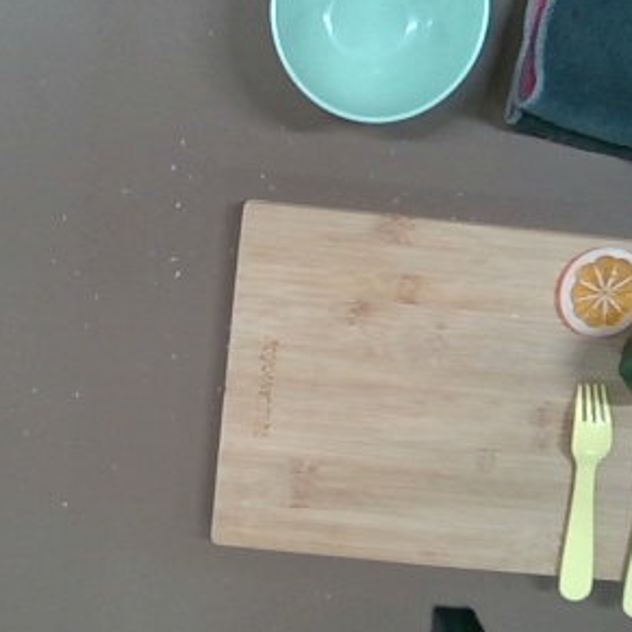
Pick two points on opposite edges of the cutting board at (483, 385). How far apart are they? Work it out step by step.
True size ≈ 23.7 cm
Endpoints: (465, 567), (499, 227)
Apparent size = √((499 − 465)² + (567 − 227)²) = 342 px
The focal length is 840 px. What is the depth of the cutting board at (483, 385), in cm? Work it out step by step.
Distance = focal length × true size ÷ apparent size = 840 × 23.7 ÷ 342 = 58.2 cm
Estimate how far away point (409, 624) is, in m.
0.612
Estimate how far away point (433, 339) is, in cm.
54.5
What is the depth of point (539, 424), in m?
0.558
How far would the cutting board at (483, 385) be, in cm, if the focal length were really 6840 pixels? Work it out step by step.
Distance = focal length × true size ÷ apparent size = 6840 × 23.7 ÷ 342 = 474.0 cm
